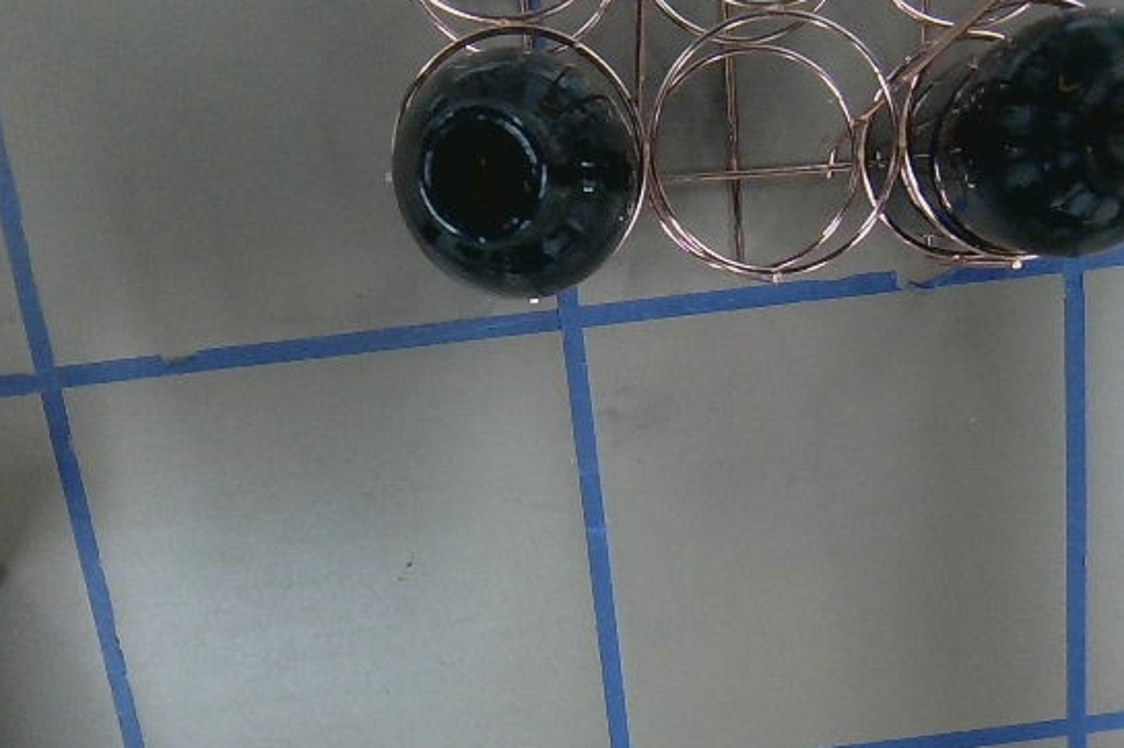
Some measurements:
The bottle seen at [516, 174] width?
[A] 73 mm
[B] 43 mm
A
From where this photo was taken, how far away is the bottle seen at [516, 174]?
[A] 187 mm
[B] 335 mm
A
